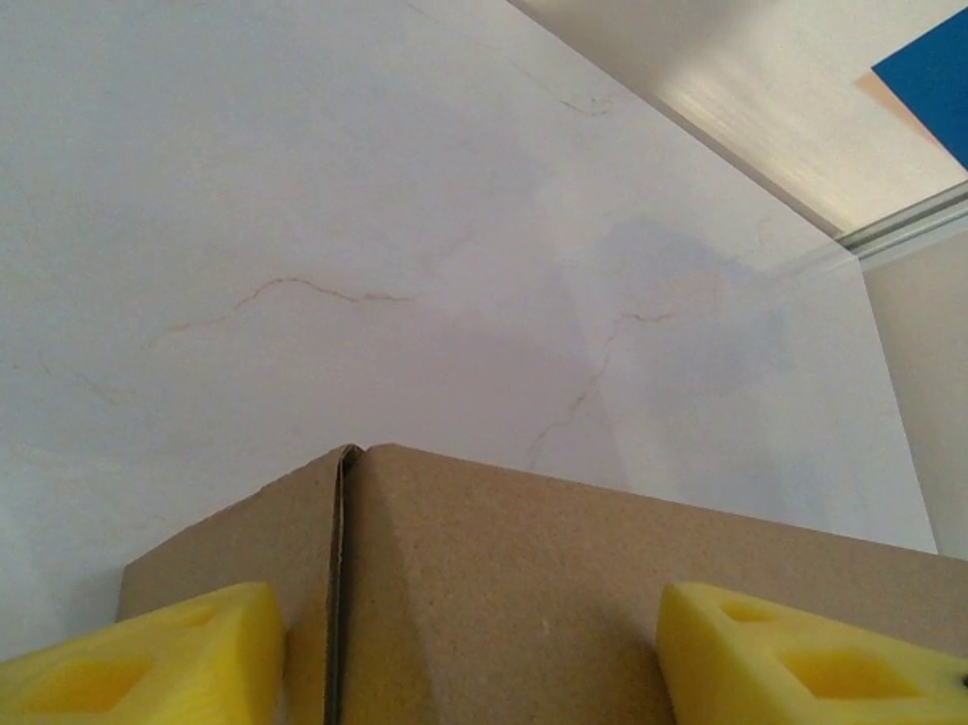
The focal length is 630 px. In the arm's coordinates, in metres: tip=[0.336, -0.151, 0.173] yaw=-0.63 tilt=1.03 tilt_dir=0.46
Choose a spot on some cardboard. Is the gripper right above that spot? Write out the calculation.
Cardboard: at (500, 590)
Spot straight below the gripper: (468, 616)
Offset right in the picture ≈ 0.000 m
Offset up in the picture ≈ 0.003 m
Picture right, in the arm's axes = (cos(yaw), sin(yaw)) = (cos(-0.63), sin(-0.63)) = (0.808, -0.589)
Picture up, in the arm's axes = (-sin(yaw), cos(yaw)) = (0.589, 0.808)
Move = offset right · picture right + offset up · picture up = 0.000 · (0.808, -0.589) + 0.003 · (0.589, 0.808) = (0.002, 0.002) m
Target = tip + move = (0.336, -0.151) + (0.002, 0.002) = (0.338, -0.149) m
Length of the move = √(0.002² + 0.002²) = 0.003 m
Lined up (within 0.02 m)? 0.003 < 0.02, so yes
